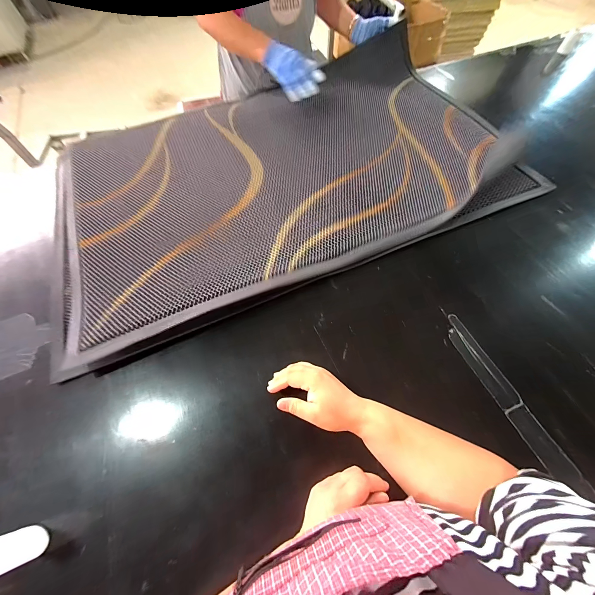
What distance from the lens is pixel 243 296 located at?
1.575 ft

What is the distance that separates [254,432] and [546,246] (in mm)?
731

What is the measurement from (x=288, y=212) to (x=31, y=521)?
674 mm

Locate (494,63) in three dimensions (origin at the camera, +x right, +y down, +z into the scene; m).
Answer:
(0.797, -0.948, 1.024)

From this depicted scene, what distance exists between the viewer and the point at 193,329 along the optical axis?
1.618 ft

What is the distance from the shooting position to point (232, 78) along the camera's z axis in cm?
90.4

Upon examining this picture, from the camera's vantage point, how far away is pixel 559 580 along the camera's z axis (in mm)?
160

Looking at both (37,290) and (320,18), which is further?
(320,18)

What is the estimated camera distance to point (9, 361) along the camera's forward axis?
1.483 feet

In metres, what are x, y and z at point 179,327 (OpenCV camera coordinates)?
(-0.231, 0.059, 0.495)

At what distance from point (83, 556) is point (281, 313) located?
0.440 metres

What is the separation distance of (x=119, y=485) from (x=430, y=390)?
1.681 feet

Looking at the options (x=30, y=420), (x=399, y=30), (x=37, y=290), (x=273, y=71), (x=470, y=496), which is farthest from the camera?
(x=399, y=30)

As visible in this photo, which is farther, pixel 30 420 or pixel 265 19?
pixel 265 19

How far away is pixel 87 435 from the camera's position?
40.5 centimetres

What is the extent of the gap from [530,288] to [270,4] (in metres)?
1.034

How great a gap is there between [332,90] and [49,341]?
1.042 meters

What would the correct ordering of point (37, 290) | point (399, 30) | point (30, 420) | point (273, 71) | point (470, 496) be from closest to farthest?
point (470, 496) → point (30, 420) → point (37, 290) → point (273, 71) → point (399, 30)

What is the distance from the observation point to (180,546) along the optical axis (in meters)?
0.347

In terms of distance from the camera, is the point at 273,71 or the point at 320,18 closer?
the point at 273,71

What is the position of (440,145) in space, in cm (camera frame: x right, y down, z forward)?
(41.4, -44.0, 73.0)

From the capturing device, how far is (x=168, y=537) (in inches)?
13.86

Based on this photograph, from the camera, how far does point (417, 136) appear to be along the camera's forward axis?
0.745m
